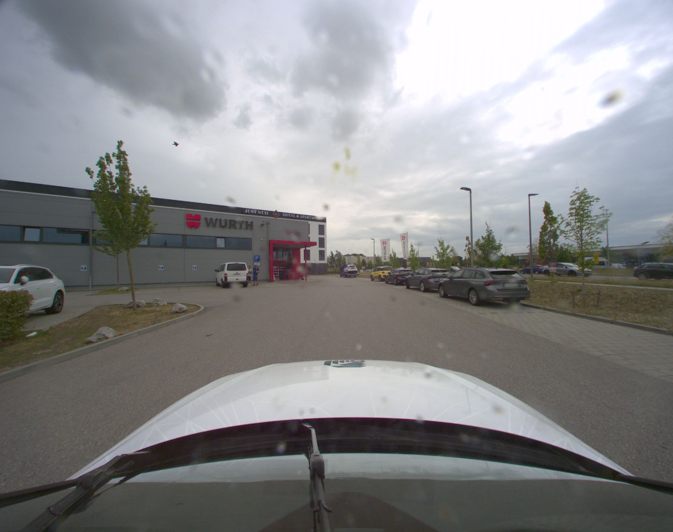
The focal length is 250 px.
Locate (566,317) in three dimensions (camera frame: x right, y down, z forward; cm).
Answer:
(651, 149, 726)

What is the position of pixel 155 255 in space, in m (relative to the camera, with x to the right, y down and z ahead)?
(-15.70, -0.76, 21.26)

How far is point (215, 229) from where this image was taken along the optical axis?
2380 centimetres

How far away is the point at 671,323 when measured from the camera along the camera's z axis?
6.27 meters

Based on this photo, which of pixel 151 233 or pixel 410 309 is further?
pixel 151 233

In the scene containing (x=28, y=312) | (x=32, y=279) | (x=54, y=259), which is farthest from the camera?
(x=54, y=259)

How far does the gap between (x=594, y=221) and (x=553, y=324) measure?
9.45 metres

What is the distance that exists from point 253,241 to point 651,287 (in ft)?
94.9

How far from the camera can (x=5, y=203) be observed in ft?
55.6

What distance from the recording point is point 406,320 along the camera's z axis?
7.04m

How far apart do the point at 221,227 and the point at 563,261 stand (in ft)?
196

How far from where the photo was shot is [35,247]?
695 inches

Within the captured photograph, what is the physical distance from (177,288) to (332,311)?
673 inches

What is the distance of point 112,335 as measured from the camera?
5.43 m

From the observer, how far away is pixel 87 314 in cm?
875

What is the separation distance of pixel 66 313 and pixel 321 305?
9.11 metres

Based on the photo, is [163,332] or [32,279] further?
[32,279]

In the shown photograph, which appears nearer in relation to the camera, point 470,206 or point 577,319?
point 577,319

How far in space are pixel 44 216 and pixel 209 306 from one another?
1815cm

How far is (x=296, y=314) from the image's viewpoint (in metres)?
8.19

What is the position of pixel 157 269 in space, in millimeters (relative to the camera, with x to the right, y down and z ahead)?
(-15504, 405, 21300)

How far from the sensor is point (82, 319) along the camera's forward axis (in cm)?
781

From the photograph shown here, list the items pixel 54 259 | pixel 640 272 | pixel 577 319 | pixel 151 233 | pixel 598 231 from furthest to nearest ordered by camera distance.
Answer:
pixel 640 272, pixel 54 259, pixel 598 231, pixel 151 233, pixel 577 319
